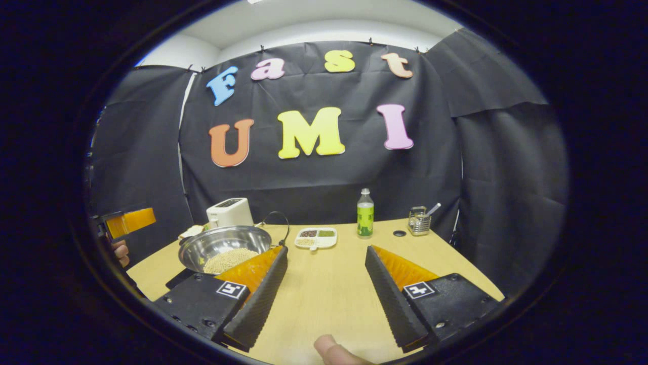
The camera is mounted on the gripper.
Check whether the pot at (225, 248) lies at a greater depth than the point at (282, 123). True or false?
false
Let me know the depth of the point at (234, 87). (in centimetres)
The camera is 75.6 cm from the point at (234, 87).
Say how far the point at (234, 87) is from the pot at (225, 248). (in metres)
Best guess: 1.067 m.
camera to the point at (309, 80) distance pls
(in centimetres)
The camera is 80.0 cm from the point at (309, 80).
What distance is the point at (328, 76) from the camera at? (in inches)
It's about 31.2 in away.
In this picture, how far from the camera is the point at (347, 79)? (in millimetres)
Depth: 785 mm.
